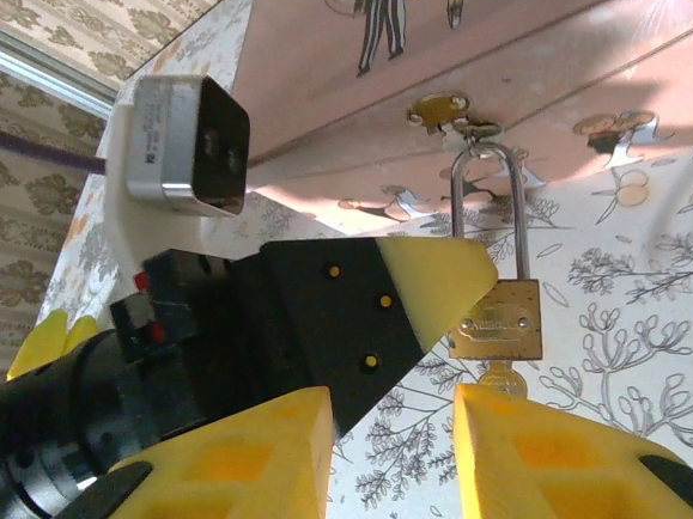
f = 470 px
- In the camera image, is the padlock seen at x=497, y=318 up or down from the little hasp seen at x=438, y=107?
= down
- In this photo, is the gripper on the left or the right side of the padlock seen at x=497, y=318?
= left
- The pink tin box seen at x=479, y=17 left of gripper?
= no
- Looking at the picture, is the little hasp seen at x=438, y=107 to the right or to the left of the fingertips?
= right
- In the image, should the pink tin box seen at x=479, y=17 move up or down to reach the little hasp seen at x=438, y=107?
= down
